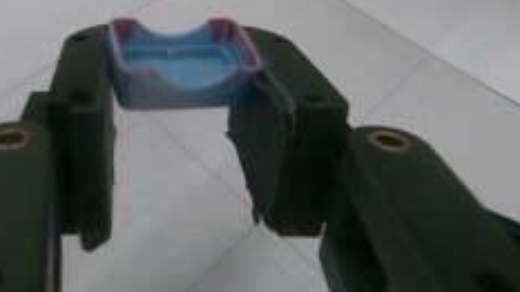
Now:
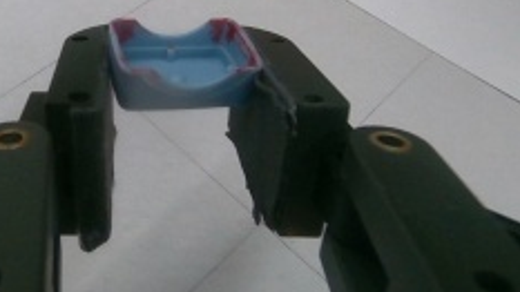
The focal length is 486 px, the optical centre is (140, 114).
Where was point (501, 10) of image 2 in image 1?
[498, 13]
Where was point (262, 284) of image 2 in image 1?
[262, 279]
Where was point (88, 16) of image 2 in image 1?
[91, 16]
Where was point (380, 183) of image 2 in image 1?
on the gripper
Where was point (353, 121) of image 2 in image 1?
[352, 121]
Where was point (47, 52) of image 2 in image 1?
[52, 50]
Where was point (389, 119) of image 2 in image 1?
[388, 119]
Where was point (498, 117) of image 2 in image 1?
[496, 118]
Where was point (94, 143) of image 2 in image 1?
on the gripper
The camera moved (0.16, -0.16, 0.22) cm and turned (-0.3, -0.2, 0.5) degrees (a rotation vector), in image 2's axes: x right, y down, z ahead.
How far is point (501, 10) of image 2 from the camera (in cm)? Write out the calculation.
In image 1: (498, 13)
Lens distortion: small
Without the rotation = (498, 13) rotated by (0.3, 0.2, -0.5) degrees = (500, 7)
Shift in y = 7 − 10 = -3 px, too small to triangulate
Estimated depth ≈ 18.7 cm
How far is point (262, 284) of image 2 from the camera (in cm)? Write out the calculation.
In image 1: (262, 279)
Lens distortion: small
Without the rotation = (262, 279) rotated by (0.3, 0.2, -0.5) degrees = (265, 275)
Shift in y = 275 − 284 = -9 px, too small to triangulate
Estimated depth ≈ 13.3 cm
